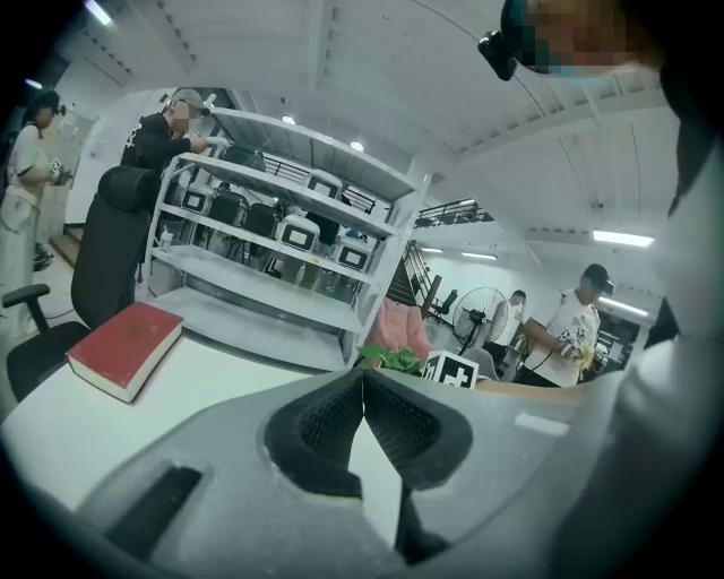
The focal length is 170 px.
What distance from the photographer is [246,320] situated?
5.041 feet

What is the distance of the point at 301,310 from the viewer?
1.299 m

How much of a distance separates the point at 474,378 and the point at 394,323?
1.663m

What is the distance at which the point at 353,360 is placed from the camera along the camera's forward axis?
58.96 inches

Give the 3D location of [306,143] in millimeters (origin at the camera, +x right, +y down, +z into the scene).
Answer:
(-443, -1128, 1080)

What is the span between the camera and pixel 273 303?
3.891 feet

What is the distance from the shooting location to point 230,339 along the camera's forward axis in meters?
1.197

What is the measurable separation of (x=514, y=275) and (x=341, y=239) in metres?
4.418

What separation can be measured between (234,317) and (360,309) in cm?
130.2

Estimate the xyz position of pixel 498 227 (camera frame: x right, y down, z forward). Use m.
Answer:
(3.006, -1.289, 3.094)

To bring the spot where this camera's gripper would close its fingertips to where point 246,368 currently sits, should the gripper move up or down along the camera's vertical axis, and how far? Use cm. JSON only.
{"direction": "down", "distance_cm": 15.9}

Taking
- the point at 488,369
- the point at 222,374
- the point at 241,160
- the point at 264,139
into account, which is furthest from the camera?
the point at 488,369

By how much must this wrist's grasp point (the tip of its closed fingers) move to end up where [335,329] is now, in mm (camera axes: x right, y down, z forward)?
(-340, 488, 1956)

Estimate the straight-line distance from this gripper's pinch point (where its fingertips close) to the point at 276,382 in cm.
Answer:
39.5

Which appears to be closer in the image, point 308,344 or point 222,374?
point 222,374

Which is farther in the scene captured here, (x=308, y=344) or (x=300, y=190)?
(x=308, y=344)

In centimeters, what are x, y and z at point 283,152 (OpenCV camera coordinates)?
(-76.3, -130.0, 132.0)

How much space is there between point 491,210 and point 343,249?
2451 millimetres

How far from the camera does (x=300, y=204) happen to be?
58.89 inches

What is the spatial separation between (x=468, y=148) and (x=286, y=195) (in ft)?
7.155

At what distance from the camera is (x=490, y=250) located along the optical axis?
402.9cm

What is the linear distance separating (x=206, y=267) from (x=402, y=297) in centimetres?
453.0

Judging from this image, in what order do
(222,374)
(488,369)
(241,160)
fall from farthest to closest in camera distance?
1. (488,369)
2. (241,160)
3. (222,374)

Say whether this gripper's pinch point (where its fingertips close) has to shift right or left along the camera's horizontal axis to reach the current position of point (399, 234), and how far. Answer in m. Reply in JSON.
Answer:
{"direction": "right", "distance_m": 0.289}

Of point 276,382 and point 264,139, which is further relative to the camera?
point 264,139

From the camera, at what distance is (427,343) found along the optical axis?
1.695 meters

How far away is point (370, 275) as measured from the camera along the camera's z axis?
1856 mm
